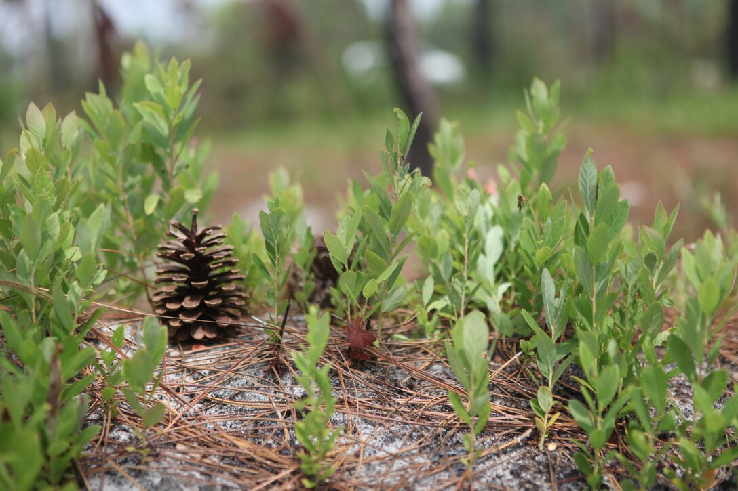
The estimated length of the pine cone at (199, 283) is 4 in.
Lengthwise, the small seedling at (316, 404) comes in at around 5 in.
In the real world, the longest dimension of the green leaf at (588, 183) is about 2 in.
The real-world width of the pine cone at (199, 283) is close to 3 in.
